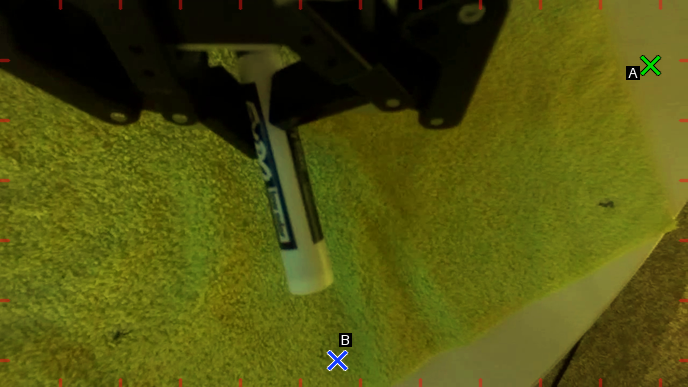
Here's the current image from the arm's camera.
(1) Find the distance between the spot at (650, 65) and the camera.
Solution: 24.8 centimetres.
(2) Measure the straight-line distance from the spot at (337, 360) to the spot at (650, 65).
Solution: 26.0 centimetres.
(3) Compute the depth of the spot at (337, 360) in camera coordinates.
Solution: 19.1 centimetres.
